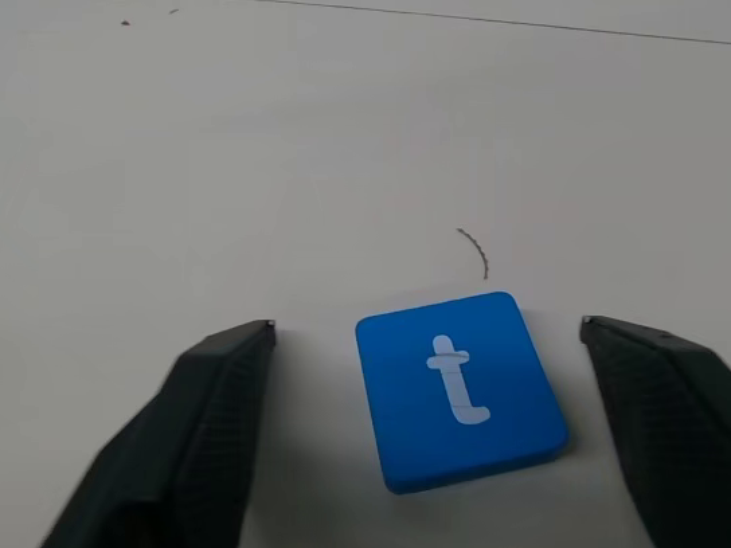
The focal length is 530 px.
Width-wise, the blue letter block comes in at 33 millimeters.
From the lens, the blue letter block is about 99 millimeters away.
